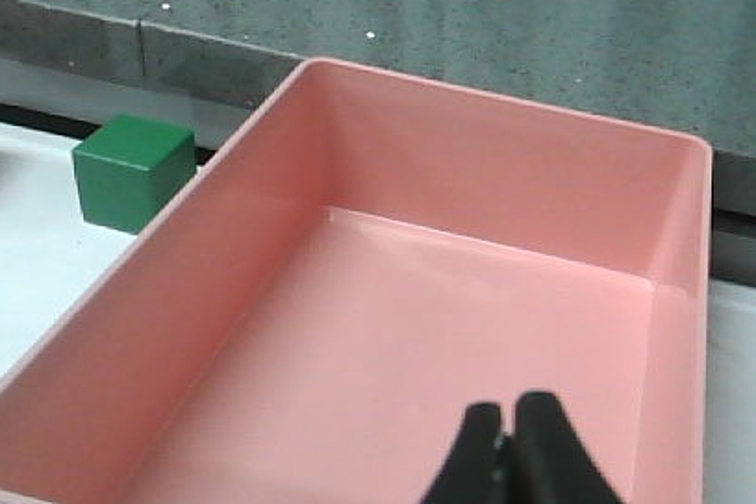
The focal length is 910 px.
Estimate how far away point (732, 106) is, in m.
0.58
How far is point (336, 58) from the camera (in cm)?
55.4
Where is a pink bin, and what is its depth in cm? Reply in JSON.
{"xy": [364, 332], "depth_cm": 49.2}
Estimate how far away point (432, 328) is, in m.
0.50
